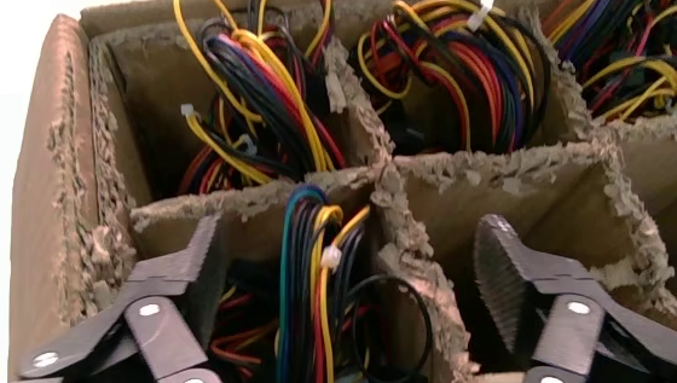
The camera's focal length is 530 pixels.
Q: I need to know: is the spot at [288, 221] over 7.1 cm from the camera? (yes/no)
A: yes
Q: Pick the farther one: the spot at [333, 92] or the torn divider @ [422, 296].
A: The spot at [333, 92], I'd say.
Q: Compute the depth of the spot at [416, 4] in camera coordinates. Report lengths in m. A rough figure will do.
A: Depth: 0.21 m.
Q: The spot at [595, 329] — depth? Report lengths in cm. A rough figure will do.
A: Approximately 10 cm.
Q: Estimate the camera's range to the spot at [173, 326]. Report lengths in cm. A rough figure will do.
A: Approximately 10 cm.
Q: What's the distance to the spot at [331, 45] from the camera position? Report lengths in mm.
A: Maybe 215 mm.
